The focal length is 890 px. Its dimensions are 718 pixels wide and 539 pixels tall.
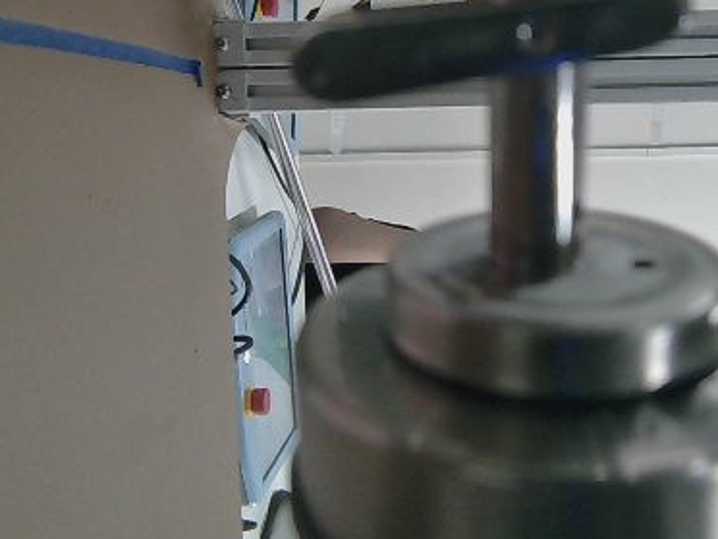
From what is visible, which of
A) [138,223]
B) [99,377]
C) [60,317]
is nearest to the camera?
[60,317]

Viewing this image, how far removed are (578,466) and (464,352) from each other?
0.03 meters

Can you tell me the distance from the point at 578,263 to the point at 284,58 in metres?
0.48

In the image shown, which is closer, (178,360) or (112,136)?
(112,136)

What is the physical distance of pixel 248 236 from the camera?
0.99 meters

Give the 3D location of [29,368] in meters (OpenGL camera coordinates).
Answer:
(-0.140, -0.042, -0.401)

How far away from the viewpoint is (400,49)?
0.13m

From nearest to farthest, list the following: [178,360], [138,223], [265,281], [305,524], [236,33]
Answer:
[305,524] → [138,223] → [178,360] → [236,33] → [265,281]

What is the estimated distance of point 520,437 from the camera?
0.461 ft

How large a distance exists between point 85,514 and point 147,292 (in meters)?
0.13

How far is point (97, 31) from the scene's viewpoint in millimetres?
461

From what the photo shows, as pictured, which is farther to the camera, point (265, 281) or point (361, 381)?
point (265, 281)

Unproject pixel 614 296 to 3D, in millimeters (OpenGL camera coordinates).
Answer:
(44, -5, -150)

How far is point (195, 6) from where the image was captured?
23.60 inches

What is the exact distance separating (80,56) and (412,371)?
1.117ft

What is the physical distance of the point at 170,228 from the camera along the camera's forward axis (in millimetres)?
558

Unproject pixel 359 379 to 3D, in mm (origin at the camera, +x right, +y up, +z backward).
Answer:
(0, -19, -161)

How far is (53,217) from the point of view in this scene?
0.42m

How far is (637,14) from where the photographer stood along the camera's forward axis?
0.478ft

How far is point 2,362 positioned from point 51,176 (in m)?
0.09

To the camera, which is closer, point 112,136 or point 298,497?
point 298,497

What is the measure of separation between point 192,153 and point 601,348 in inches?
19.16

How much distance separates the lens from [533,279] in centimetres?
15.8
